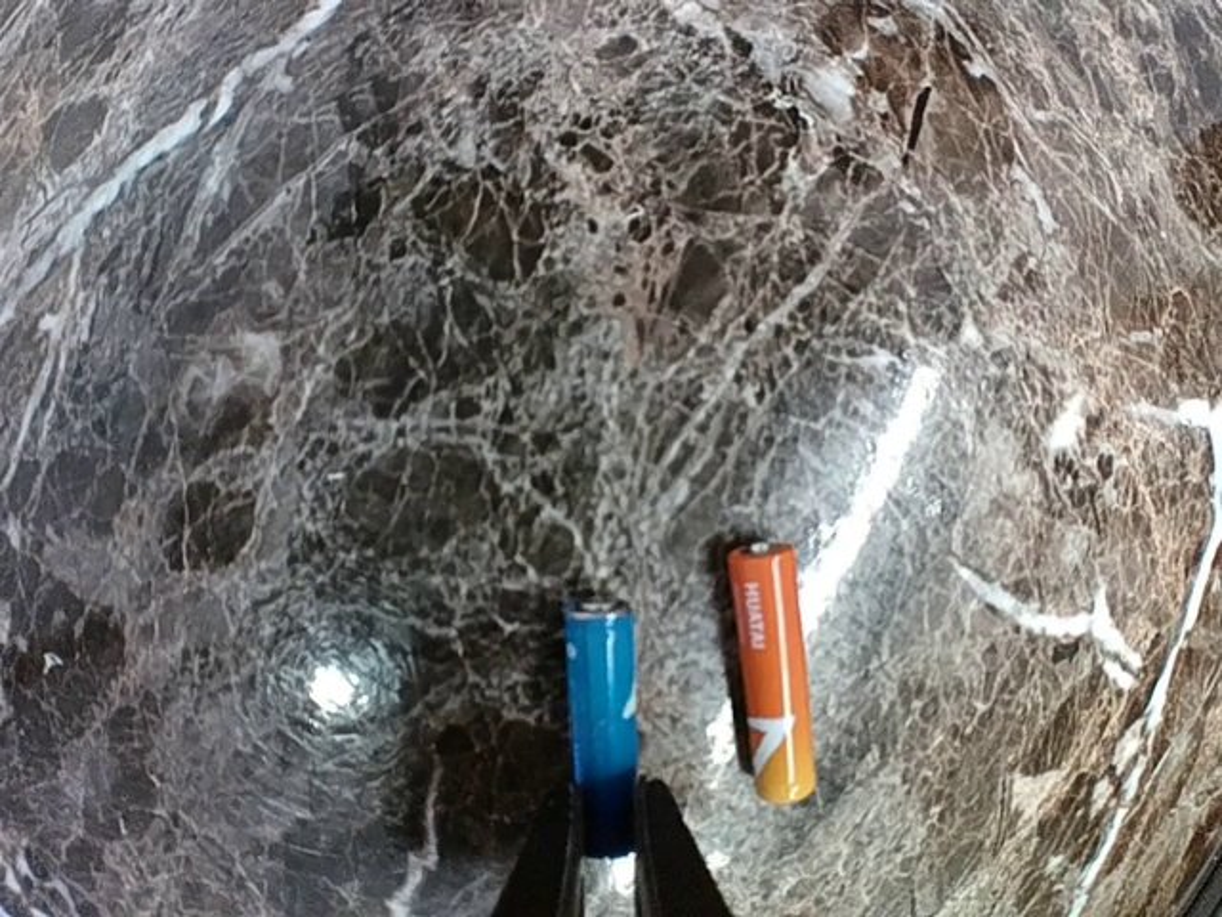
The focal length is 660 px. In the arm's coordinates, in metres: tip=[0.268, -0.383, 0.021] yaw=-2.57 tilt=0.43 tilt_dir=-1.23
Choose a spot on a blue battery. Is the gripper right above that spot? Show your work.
Blue battery: pixel (600, 629)
Spot straight below the gripper: (610, 808)
Error right in the image ≈ -0.001 m
Error up in the image ≈ 0.030 m
Image right, in the arm's axes = (cos(yaw), sin(yaw)) = (cos(-2.57), sin(-2.57)) = (-0.841, -0.541)
Image up, in the arm's axes = (-sin(yaw), cos(yaw)) = (0.541, -0.841)
Move = error right * image right + error up * image up = -0.001 * (-0.841, -0.541) + 0.030 * (0.541, -0.841) = (0.017, -0.025) m
New position = tip + move = (0.268, -0.383) + (0.017, -0.025) = (0.285, -0.408) m
Length of the move = sqrt(0.017^2 + (-0.025)^2) = 0.030 m
Lined up (within 0.02 m)? 0.030 >= 0.02, so no
